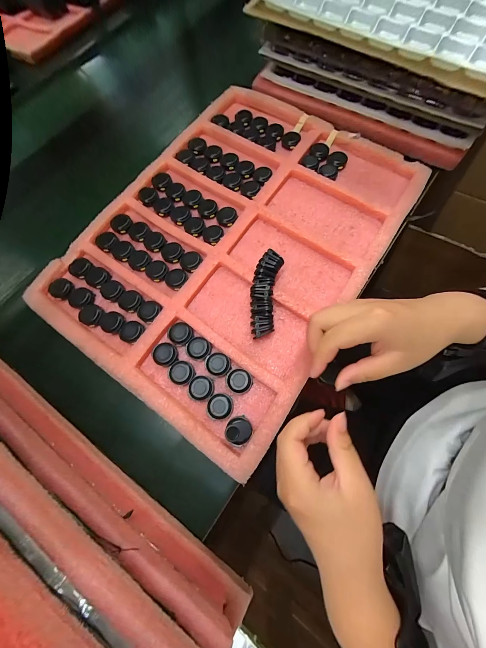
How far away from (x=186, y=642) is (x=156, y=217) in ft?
1.409

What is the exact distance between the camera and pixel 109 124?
897 mm

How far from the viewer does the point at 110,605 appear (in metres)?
0.148

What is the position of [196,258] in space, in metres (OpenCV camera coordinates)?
(-0.065, -0.091, 0.350)

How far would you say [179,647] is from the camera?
0.493 ft

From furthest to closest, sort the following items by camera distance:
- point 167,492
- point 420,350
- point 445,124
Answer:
point 445,124 > point 167,492 > point 420,350

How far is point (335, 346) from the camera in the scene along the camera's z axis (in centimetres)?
22.1

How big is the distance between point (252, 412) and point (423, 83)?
47.0 centimetres

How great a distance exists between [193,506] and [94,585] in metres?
0.149

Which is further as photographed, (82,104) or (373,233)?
(82,104)

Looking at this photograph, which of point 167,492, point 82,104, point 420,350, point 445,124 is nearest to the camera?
point 420,350

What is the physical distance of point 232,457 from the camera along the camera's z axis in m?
0.269

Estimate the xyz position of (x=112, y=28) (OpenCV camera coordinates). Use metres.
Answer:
(-0.350, -0.794, 0.673)

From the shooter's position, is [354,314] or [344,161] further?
[344,161]

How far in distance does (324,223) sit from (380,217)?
79 millimetres

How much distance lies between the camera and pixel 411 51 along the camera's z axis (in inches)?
12.19

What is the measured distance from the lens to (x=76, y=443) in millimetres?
281

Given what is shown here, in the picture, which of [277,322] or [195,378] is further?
[277,322]

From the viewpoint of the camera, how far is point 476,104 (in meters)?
0.315

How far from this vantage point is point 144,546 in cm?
19.8

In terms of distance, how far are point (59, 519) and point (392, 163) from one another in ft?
1.847

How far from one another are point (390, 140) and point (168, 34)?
0.747 m

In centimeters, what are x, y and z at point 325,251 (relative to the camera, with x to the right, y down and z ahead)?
(11.4, -10.0, 34.6)
